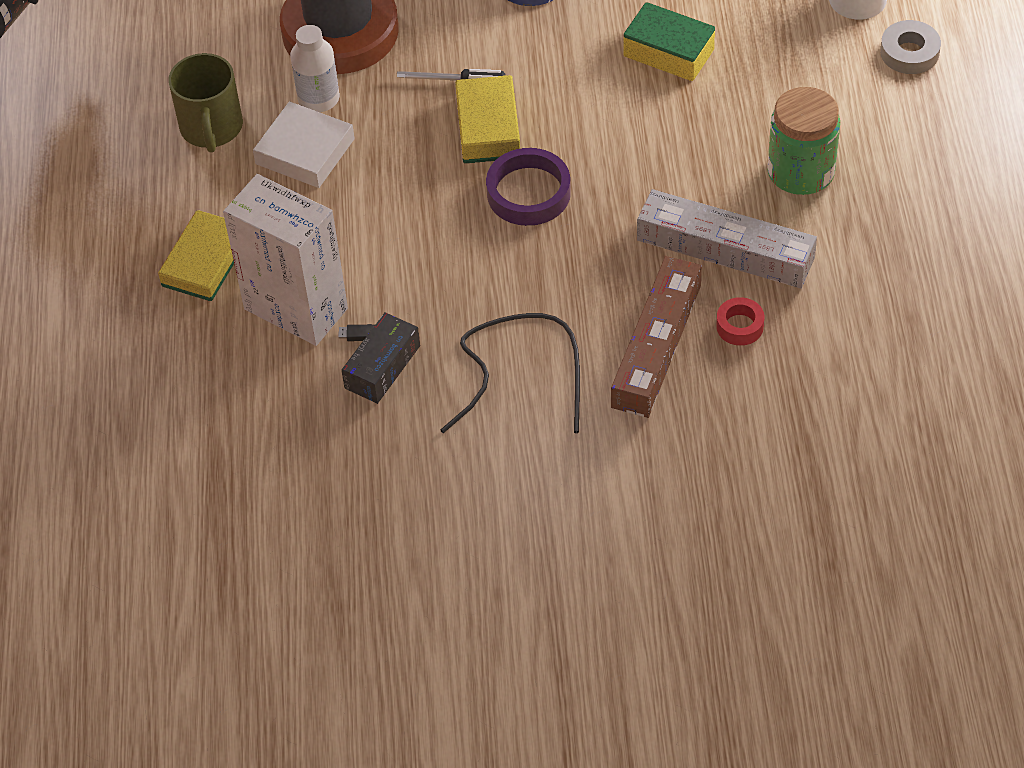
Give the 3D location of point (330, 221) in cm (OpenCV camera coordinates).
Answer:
(-19.1, -17.1, 247.9)

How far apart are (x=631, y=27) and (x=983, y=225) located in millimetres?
479

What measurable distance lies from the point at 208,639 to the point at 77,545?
18.5 cm

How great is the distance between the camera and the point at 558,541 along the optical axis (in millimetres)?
2424

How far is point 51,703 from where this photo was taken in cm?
233.8

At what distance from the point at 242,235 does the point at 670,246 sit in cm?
48.3

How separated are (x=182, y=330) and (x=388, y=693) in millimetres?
515

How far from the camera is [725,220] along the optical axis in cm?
261.2

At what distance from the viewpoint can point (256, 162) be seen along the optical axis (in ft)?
8.969

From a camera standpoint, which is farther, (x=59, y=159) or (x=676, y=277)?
(x=59, y=159)

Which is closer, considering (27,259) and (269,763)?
(269,763)

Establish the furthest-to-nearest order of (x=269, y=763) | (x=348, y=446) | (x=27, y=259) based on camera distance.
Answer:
(x=27, y=259) > (x=348, y=446) > (x=269, y=763)

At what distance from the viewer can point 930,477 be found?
8.042ft

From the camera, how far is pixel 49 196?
2722mm

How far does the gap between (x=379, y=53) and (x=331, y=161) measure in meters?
0.174

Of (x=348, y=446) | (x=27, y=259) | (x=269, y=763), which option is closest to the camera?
(x=269, y=763)

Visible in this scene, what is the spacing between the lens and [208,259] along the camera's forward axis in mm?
2627

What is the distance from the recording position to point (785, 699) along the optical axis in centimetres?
230.9

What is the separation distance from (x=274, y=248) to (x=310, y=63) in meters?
0.336

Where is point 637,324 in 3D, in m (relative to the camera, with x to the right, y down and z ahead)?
(0.135, -0.064, 2.534)

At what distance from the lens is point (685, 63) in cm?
276.5

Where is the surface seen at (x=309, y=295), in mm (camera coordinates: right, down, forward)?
(-215, -94, 2512)

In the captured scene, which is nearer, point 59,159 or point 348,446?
point 348,446
